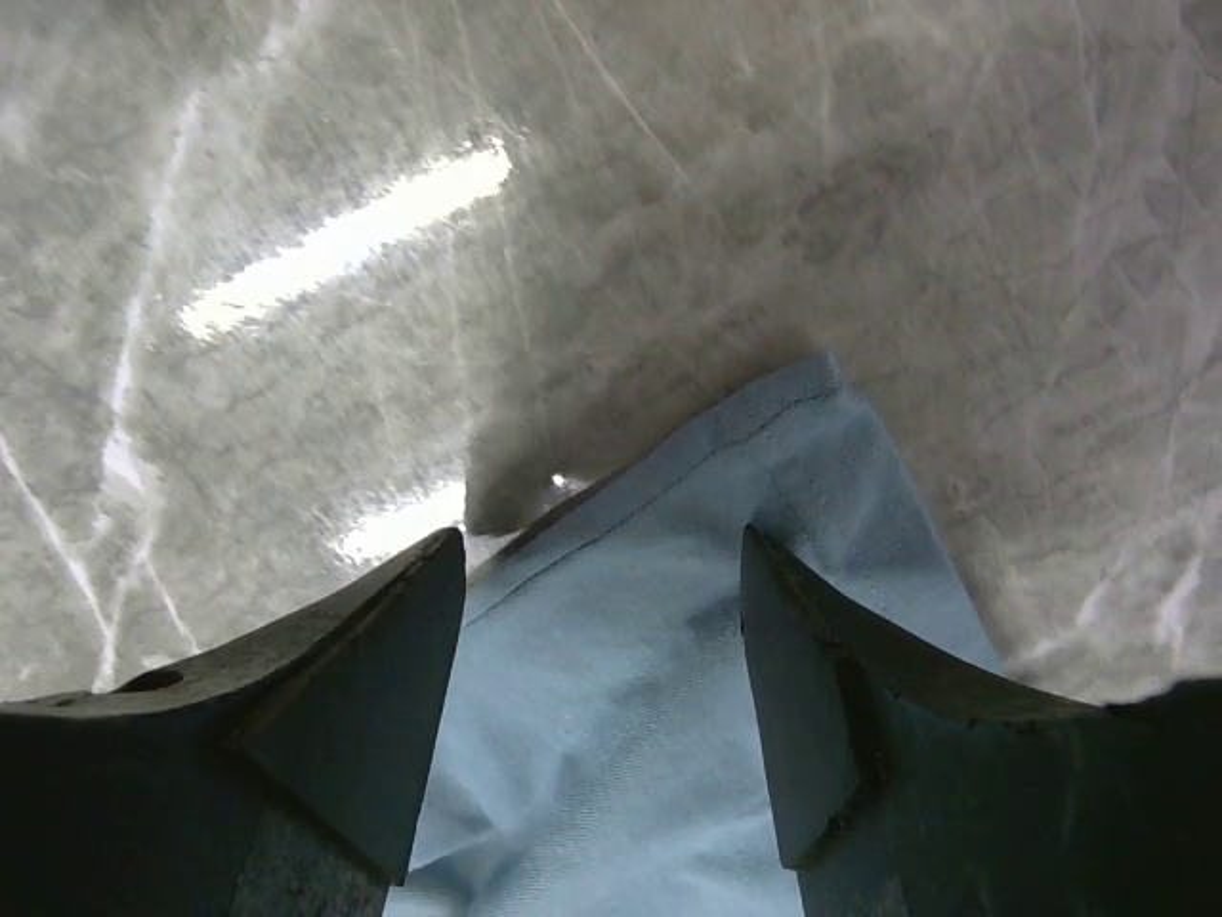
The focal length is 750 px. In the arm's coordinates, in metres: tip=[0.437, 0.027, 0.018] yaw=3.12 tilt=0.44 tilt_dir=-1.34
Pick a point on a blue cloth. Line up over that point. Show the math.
Blue cloth: pixel (596, 784)
Where the gripper would land: (600, 546)
Offset right in the picture: about -0.002 m
Offset up in the picture: about -0.064 m
Picture right, in the arm's axes = (cos(yaw), sin(yaw)) = (cos(3.12), sin(3.12)) = (-1.000, 0.022)
Picture up, in the arm's axes = (-sin(yaw), cos(yaw)) = (-0.022, -1.000)
Move = offset right * picture right + offset up * picture up = -0.002 * (-1.000, 0.022) + (-0.064) * (-0.022, -1.000) = (0.003, 0.064) m
Goal = tip + move = (0.437, 0.027) + (0.003, 0.064) = (0.440, 0.091) m
Length of the move = sqrt(0.003^2 + 0.064^2) = 0.064 m
Lined up to begin with (within 0.02 m)? 0.064 >= 0.02, so no
